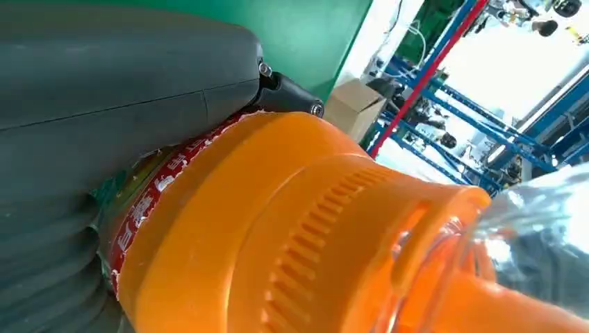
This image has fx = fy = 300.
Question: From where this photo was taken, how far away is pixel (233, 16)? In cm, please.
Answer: 40.1 centimetres

